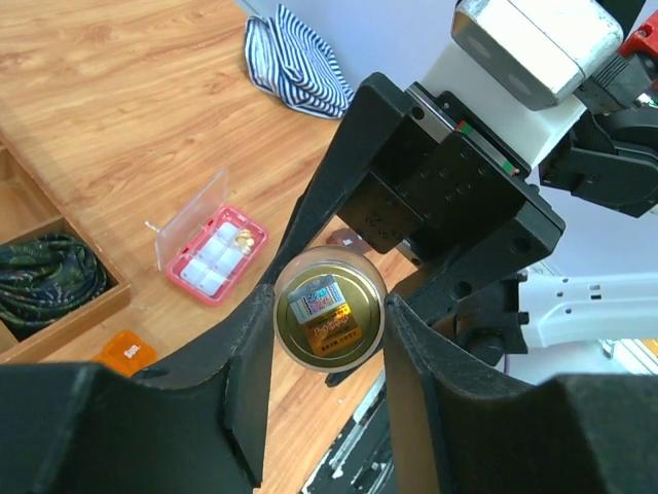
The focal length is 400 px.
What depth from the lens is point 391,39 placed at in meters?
0.652

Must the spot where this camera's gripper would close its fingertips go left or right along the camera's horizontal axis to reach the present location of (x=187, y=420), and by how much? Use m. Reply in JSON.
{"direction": "left", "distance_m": 0.017}

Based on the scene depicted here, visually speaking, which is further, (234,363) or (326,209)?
(326,209)

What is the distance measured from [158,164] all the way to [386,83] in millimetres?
392

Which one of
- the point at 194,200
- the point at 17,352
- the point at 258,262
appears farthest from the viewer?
the point at 258,262

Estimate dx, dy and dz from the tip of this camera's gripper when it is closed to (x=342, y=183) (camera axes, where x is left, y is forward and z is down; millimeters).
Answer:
(-4, 26, -48)

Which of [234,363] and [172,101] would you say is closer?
[234,363]

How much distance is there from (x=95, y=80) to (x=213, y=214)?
231mm

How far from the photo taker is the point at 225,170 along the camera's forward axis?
423 mm

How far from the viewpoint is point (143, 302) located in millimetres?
395

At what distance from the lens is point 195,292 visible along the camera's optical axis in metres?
0.407

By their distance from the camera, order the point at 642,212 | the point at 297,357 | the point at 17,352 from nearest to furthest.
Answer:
the point at 297,357 → the point at 642,212 → the point at 17,352

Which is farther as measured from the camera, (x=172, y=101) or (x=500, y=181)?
(x=172, y=101)

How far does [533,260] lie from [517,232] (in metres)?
0.015

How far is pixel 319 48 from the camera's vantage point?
2.265 feet

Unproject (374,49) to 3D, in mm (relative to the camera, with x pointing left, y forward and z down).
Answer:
(-67, 678, -341)

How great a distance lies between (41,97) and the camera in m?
0.446

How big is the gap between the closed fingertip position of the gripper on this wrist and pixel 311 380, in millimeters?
308

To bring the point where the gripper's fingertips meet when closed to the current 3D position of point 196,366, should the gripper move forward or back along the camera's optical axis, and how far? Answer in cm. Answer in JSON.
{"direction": "back", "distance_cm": 7.2}

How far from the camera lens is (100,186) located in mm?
429

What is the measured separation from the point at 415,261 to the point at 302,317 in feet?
0.372

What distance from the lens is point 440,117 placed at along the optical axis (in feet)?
0.532

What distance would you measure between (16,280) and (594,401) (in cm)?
37.1

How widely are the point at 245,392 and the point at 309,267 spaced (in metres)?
0.082

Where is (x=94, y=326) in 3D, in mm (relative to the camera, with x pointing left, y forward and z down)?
(222, 366, 70)

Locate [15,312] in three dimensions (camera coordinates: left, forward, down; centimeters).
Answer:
(24.9, 30.9, 4.8)

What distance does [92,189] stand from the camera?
1.389 ft
